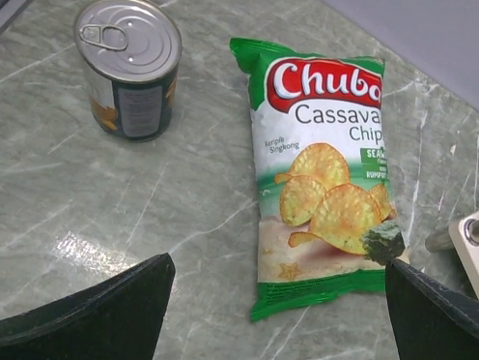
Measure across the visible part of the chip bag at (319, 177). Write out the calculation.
Real size ≈ 24.2 cm
Edge pixels: (310, 54), (329, 299)
Size in the image = √((329 − 310)² + (299 − 54)²) = 246 px
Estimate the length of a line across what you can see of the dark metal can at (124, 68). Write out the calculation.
Real size ≈ 7.3 cm
Edge pixels: (86, 78), (180, 56)
Size in the image = √((180 − 86)² + (78 − 56)²) = 97 px
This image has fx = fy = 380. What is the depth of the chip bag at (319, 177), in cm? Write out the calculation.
Depth = focal length × real size ÷ size in the image = 380 × 24.2 ÷ 246 = 37.4 cm
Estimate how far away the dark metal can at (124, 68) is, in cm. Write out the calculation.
Depth = focal length × real size ÷ size in the image = 380 × 7.3 ÷ 97 = 28.6 cm
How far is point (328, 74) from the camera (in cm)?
36.3
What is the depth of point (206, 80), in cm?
41.4
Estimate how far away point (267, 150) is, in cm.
35.5
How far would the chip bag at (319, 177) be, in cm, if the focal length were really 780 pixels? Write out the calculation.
Depth = focal length × real size ÷ size in the image = 780 × 24.2 ÷ 246 = 76.7 cm
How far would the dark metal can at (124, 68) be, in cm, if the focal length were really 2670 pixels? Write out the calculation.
Depth = focal length × real size ÷ size in the image = 2670 × 7.3 ÷ 97 = 200.9 cm
